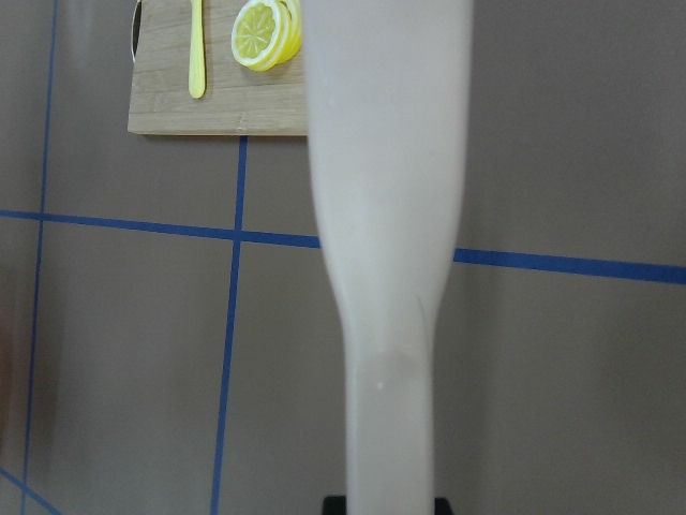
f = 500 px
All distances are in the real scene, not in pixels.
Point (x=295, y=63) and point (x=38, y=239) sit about 50.7cm from each other.
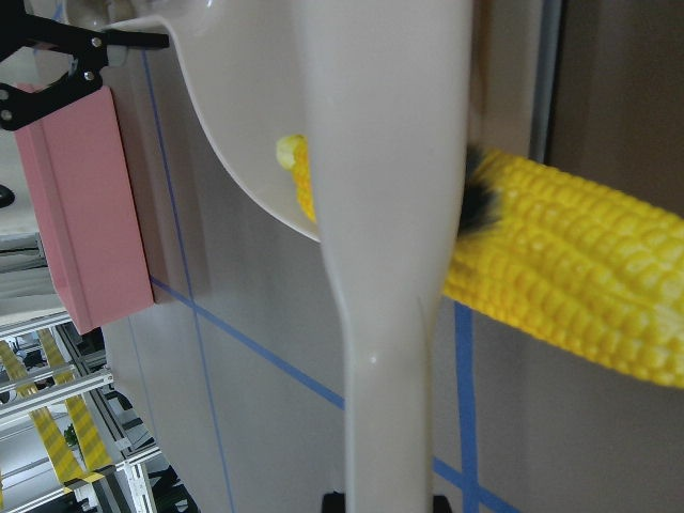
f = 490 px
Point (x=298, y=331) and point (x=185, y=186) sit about 21.4cm from each other.
